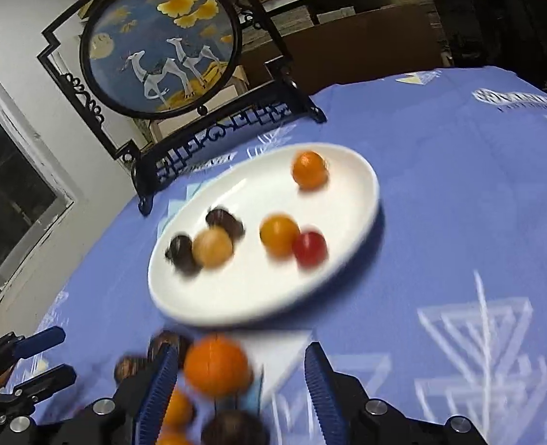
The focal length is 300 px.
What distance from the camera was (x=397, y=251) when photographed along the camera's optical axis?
236 millimetres

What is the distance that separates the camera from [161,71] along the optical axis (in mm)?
496

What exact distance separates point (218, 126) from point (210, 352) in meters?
0.49

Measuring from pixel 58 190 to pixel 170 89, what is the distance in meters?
1.13

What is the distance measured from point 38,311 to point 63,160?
0.73 meters

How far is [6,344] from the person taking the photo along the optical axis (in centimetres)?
18.1

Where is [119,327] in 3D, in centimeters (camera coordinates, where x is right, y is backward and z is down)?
(-18.4, -30.9, 12.2)

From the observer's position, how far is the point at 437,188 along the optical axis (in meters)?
0.27

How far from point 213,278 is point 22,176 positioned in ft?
4.66

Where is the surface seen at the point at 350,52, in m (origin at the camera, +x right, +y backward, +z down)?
(0.323, -1.052, -0.696)

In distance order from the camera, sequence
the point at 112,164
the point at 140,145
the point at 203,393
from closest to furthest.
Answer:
the point at 203,393, the point at 112,164, the point at 140,145

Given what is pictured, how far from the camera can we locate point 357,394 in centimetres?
8.1

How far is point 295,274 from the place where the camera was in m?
0.25

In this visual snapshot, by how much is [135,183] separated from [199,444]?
515mm

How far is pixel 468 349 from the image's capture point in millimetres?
148

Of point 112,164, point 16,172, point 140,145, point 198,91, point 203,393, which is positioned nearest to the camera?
point 203,393

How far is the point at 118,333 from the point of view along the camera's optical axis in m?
0.30

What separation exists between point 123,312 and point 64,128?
4.446ft

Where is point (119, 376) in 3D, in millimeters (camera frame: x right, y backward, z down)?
(-140, -220, 136)

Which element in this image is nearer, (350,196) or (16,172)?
(350,196)

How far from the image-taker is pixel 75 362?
288 millimetres

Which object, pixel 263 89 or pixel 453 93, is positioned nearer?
pixel 453 93

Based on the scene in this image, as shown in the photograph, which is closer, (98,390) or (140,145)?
(98,390)
